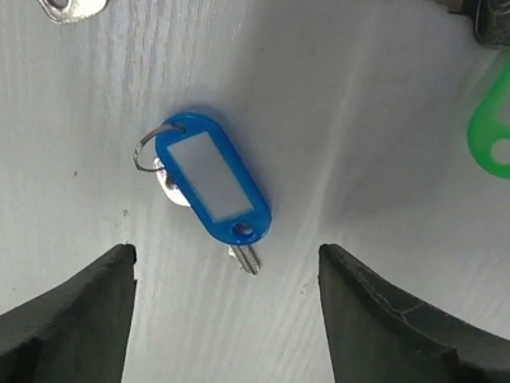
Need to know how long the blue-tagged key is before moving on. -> ~4.6 cm
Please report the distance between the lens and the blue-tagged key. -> ~14.9 cm
